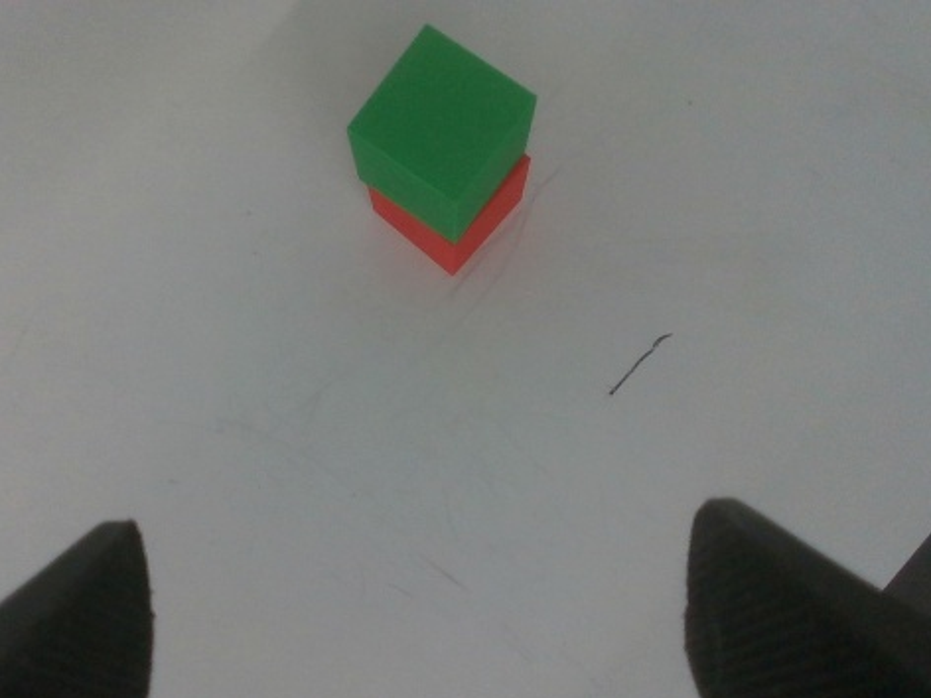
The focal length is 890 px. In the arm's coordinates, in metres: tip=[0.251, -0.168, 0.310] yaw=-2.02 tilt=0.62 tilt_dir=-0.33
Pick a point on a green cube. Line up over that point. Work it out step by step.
Green cube: at (440, 127)
Spot straight below the gripper: (472, 570)
Gap right in the image ≈ 0.000 m
Gap up in the image ≈ 0.150 m
Image right, in the arm's axes = (cos(yaw), sin(yaw)) = (cos(-2.02), sin(-2.02)) = (-0.434, -0.901)
Image up, in the arm's axes = (-sin(yaw), cos(yaw)) = (0.901, -0.434)
Move = gap right × image right + gap up × image up = 0.000 × (-0.434, -0.901) + 0.150 × (0.901, -0.434) = (0.135, -0.065) m
Target = tip + move = (0.251, -0.168) + (0.135, -0.065) = (0.386, -0.233) m
Length of the move = √(0.135² + (-0.065)²) = 0.150 m
Lined up already (within 0.02 m)? 0.150 ≥ 0.02, so no
